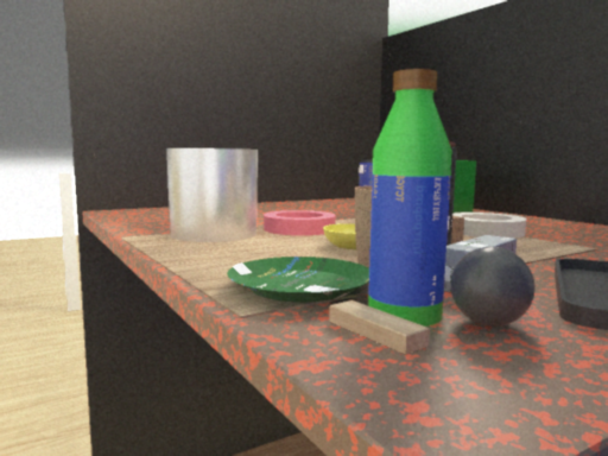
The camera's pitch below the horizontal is 9 deg.
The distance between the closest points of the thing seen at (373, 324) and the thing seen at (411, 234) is 0.9 centimeters.
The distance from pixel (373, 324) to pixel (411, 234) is 6.8 centimeters.
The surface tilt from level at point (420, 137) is 67 deg.
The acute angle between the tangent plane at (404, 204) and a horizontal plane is 90 deg.
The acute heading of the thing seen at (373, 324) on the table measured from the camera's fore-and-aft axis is 37 deg.
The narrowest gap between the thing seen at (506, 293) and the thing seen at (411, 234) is 0.4 centimeters.
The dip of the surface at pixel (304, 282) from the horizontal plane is 0 deg.
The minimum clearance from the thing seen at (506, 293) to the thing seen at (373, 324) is 4.4 centimeters.
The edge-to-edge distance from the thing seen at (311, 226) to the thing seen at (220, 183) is 1.8 centimeters.
